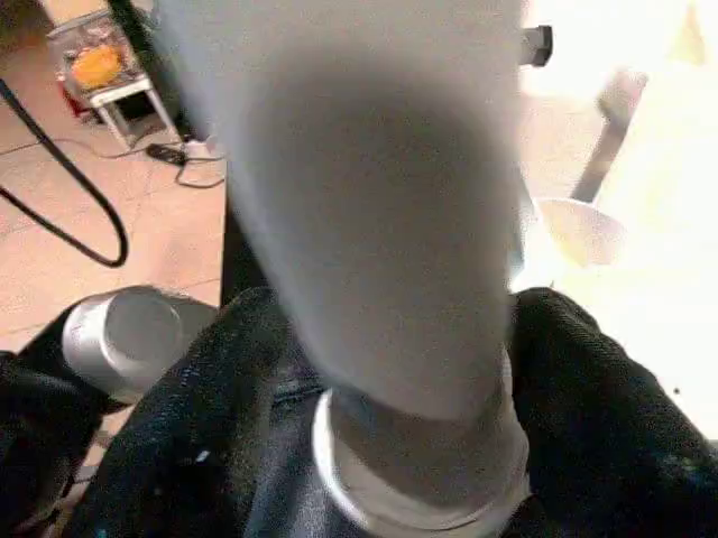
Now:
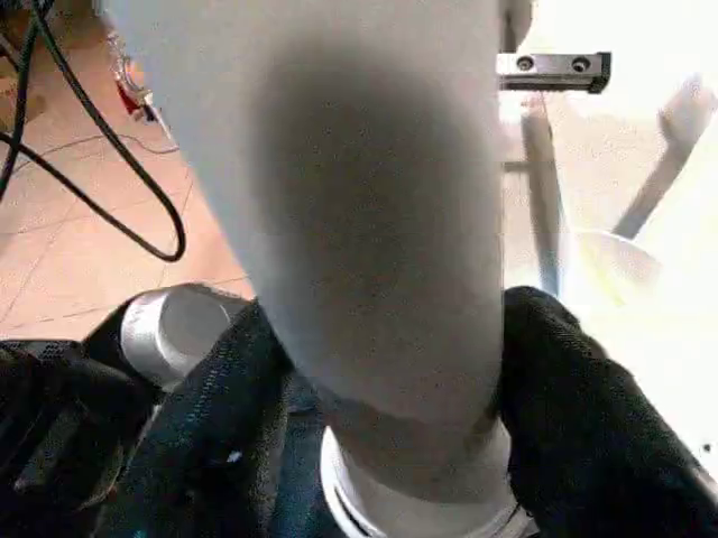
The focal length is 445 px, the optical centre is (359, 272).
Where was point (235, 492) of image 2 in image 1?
on the gripper
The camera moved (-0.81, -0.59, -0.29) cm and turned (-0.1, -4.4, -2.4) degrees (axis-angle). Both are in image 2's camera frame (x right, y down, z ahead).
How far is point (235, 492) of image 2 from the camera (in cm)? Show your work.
Same point in image 1: it moves with the camera, so can't triangulate
Depth by eye ≈ 6.4 cm
